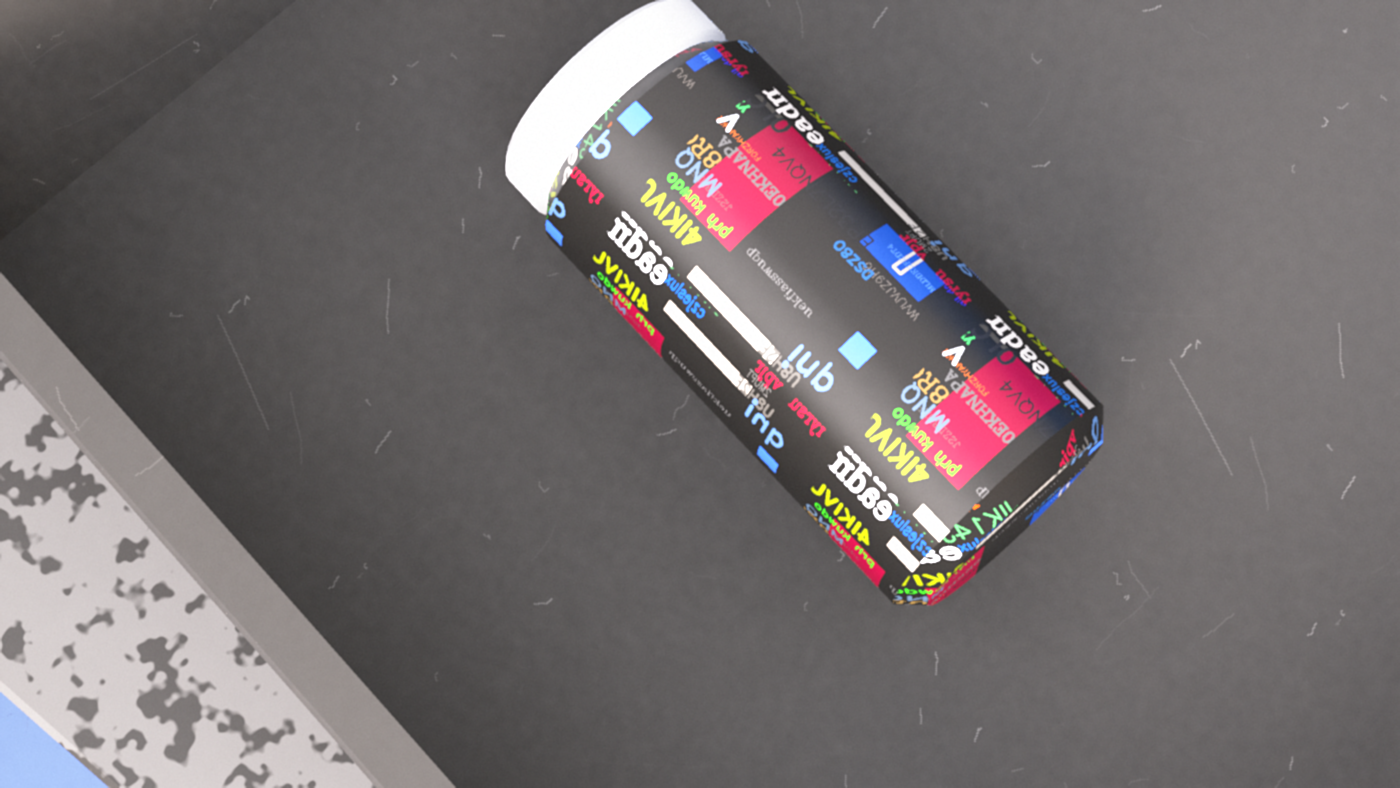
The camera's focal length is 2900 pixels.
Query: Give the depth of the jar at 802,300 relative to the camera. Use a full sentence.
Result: Looking through the camera, the jar at 802,300 is about 0.674 m away.
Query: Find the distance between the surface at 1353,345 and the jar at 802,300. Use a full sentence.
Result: The distance of the surface at 1353,345 from the jar at 802,300 is about 0.159 m.
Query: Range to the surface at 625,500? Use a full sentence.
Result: The distance between the camera and the surface at 625,500 comes out to 0.731 m.
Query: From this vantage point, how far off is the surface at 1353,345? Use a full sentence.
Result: The z-distance from the camera to the surface at 1353,345 is 0.742 m.
